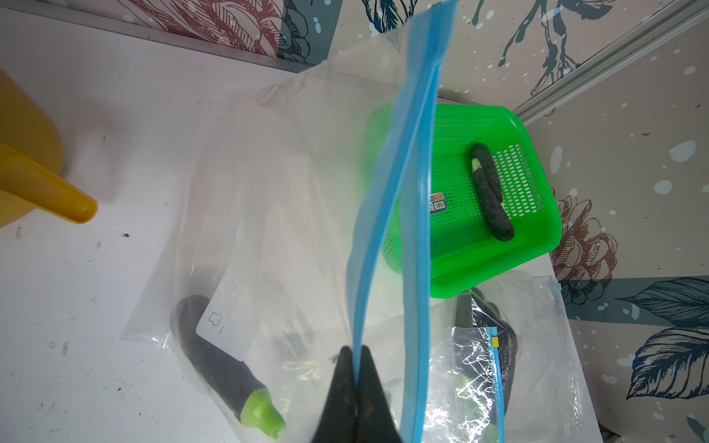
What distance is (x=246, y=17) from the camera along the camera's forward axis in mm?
381

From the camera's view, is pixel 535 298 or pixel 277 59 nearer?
pixel 277 59

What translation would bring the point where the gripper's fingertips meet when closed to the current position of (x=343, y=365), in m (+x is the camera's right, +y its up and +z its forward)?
(-0.003, 0.004, -0.013)

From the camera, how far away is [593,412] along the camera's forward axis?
0.52 meters

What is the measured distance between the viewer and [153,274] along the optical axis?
28.2 cm

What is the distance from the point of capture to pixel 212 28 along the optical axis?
0.39 meters

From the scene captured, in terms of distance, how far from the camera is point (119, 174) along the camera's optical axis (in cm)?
29.2

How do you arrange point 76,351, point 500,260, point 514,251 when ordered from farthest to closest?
point 514,251 → point 500,260 → point 76,351

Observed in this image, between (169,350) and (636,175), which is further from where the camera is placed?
(636,175)

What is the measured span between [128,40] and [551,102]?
2.836ft

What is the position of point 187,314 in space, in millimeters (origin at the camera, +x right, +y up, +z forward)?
(-186, -103, 280)

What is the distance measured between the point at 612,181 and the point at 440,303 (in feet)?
1.51

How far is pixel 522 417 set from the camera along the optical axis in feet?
1.42

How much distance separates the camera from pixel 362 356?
8.6 centimetres

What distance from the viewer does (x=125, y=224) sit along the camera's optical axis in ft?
0.93

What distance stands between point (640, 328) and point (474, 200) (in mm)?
398

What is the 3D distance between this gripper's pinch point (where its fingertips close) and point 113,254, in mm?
316

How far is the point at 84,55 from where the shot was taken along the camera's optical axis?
1.012ft

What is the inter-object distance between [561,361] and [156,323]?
67.6 centimetres

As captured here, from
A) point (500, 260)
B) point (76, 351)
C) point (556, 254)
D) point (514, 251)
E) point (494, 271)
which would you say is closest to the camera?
point (76, 351)

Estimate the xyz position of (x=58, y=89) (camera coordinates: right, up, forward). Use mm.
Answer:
(-343, 138, 289)

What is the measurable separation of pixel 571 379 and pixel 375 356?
43.9 cm

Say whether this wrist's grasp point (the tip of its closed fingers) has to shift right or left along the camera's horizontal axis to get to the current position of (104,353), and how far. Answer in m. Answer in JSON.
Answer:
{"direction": "left", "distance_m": 0.250}

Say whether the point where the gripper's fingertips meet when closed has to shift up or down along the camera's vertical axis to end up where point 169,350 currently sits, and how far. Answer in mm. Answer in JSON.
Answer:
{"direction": "down", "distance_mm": 86}

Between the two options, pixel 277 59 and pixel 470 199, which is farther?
pixel 470 199

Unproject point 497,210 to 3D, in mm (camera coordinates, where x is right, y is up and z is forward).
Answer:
(284, 11, 489)

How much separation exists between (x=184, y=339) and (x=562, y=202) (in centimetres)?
80.1
